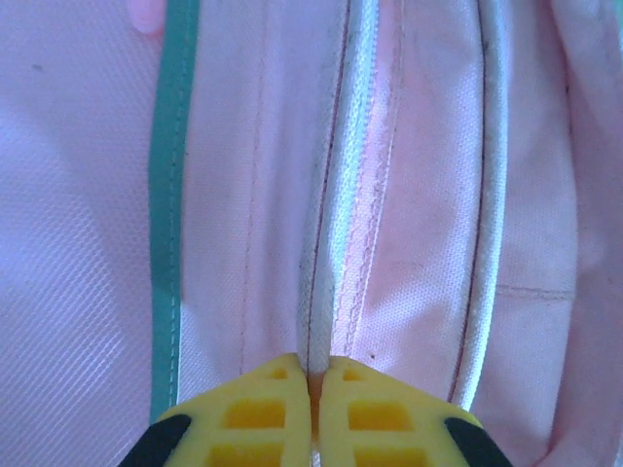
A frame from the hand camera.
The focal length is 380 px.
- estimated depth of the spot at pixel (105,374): 118 mm
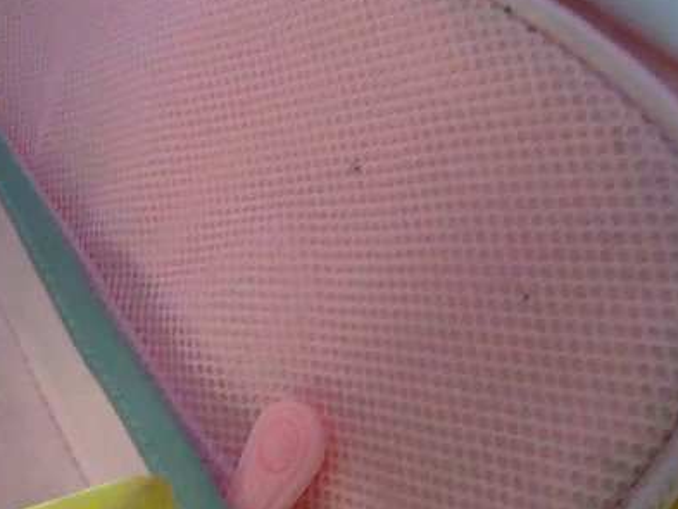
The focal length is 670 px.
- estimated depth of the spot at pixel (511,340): 94 mm
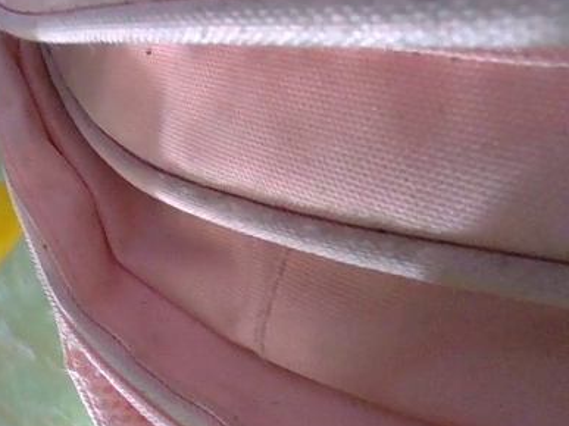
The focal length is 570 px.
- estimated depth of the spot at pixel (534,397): 93 mm
